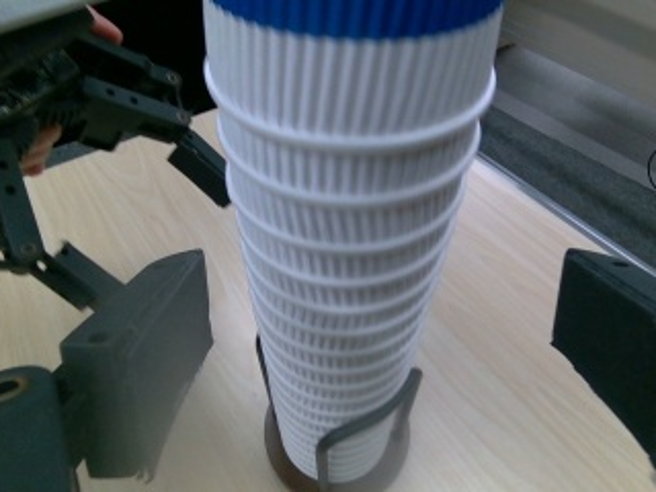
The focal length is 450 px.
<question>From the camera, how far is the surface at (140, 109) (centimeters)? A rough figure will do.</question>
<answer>about 21 centimeters</answer>
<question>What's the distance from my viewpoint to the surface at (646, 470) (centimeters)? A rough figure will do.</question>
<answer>about 32 centimeters</answer>
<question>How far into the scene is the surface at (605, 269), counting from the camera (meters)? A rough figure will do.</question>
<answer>about 0.08 meters</answer>
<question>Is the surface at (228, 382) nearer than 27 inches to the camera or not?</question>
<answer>yep</answer>
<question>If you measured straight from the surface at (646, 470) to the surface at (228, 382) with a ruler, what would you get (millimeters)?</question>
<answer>about 324 millimeters</answer>
